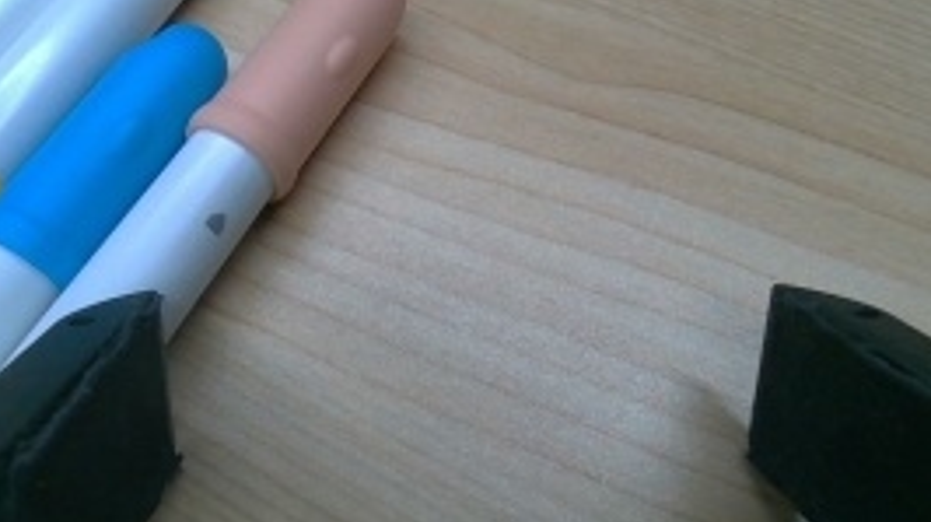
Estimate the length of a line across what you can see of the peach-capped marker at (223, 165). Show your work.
Real size ≈ 1.4 cm
Opposite edges: (190, 140), (268, 199)
Size in the image = √((268 − 190)² + (199 − 140)²) = 98 px
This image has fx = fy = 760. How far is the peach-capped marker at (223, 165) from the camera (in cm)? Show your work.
Distance = focal length × real size / size in the image = 760 × 1.4 / 98 = 10.9 cm
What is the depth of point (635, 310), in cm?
11.1
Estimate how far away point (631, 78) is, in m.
0.133
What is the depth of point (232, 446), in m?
0.102
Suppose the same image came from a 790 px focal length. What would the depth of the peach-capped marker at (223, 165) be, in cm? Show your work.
Distance = focal length × real size / size in the image = 790 × 1.4 / 98 = 11.3 cm
